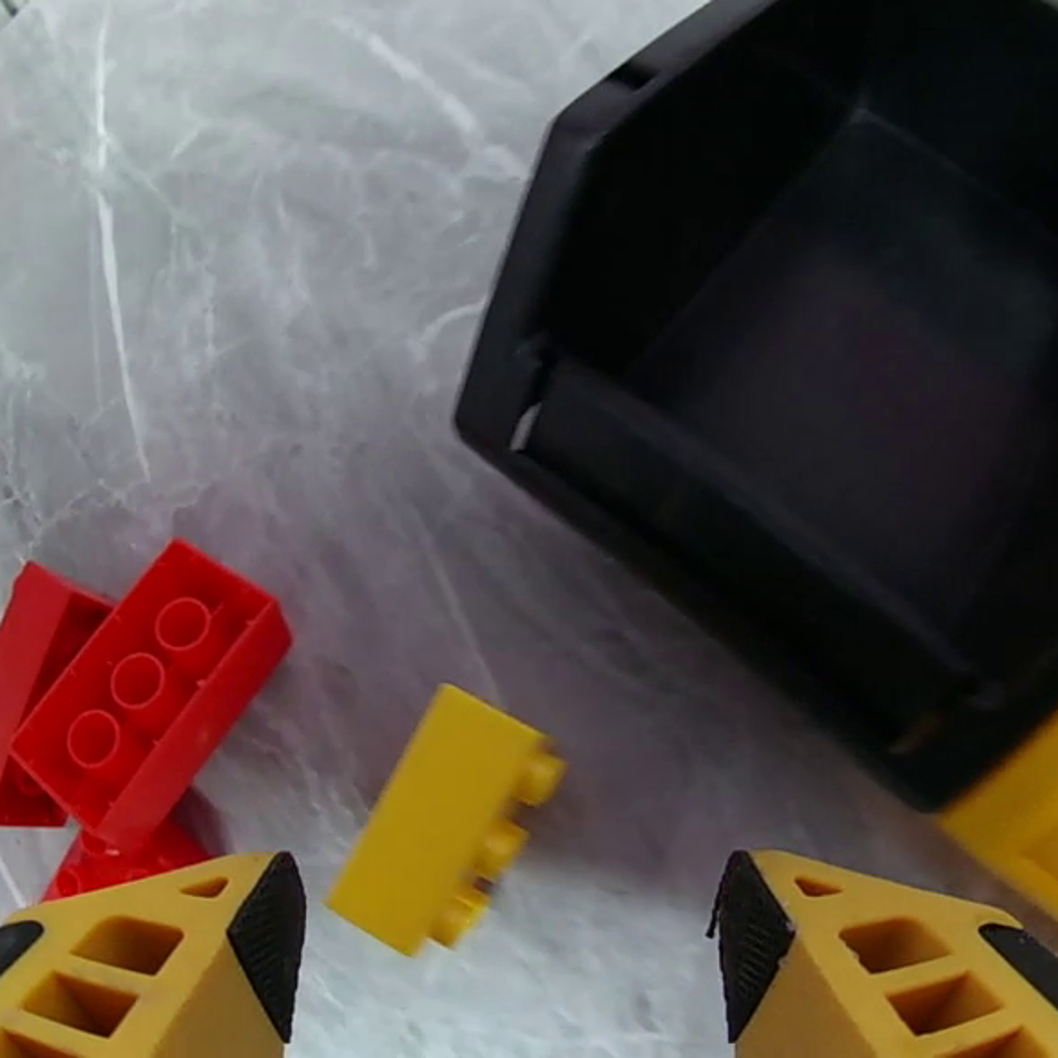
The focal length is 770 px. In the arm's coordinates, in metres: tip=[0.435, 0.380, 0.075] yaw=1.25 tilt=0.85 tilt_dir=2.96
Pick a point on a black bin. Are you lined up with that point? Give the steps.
Black bin: pixel (865, 375)
Where the gripper would land, going straight down: (560, 852)
Error right in the image: about 0.078 m
Error up in the image: about 0.104 m
Image right, in the arm's axes = (cos(yaw), sin(yaw)) = (cos(1.25), sin(1.25)) = (0.315, 0.949)
Image up, in the arm's axes = (-sin(yaw), cos(yaw)) = (-0.949, 0.315)
Move = error right * image right + error up * image up = 0.078 * (0.315, 0.949) + 0.104 * (-0.949, 0.315) = (-0.074, 0.107) m
Target = tip + move = (0.435, 0.380) + (-0.074, 0.107) = (0.361, 0.487) m
Length of the move = sqrt((-0.074)^2 + 0.107^2) = 0.130 m
Lined up (within 0.02 m)? 0.130 >= 0.02, so no
